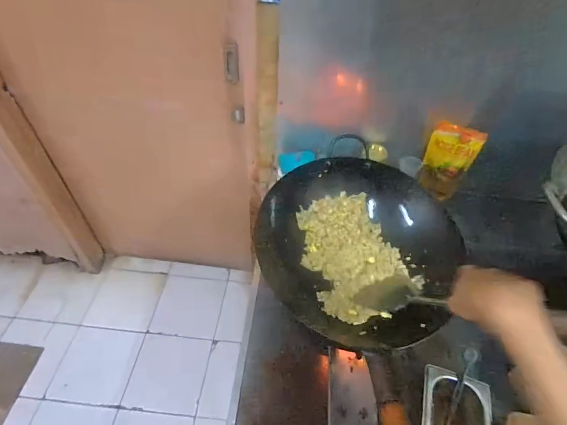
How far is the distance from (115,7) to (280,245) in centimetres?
109.9

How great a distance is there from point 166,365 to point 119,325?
28.2cm

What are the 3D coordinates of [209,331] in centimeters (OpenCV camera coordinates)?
(-32.9, 53.1, 156.0)

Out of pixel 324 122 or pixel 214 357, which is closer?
pixel 324 122

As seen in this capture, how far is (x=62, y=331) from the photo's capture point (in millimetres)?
1503

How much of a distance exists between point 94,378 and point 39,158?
0.89m

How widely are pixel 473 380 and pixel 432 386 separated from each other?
7.0cm

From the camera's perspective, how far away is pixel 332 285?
67.6cm

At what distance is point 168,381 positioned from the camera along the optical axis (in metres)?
1.43

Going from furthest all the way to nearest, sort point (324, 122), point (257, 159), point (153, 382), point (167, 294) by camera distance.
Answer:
point (167, 294) > point (153, 382) > point (257, 159) > point (324, 122)

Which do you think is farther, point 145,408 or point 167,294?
point 167,294

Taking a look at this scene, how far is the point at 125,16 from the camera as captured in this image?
48.63 inches

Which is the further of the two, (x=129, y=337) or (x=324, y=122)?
(x=129, y=337)

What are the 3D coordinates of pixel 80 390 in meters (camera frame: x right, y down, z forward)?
(-0.803, 0.708, 1.386)

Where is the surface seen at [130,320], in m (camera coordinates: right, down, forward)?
(-0.683, 0.483, 1.561)

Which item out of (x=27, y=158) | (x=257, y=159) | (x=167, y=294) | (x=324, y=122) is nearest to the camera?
(x=324, y=122)

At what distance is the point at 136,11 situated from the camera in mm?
1245

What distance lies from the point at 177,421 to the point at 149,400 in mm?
148

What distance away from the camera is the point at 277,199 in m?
0.69

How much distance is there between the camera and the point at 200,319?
1.59 meters

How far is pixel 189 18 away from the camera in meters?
1.31

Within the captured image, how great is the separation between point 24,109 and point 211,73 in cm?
65.1

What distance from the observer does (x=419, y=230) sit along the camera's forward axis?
0.72 metres
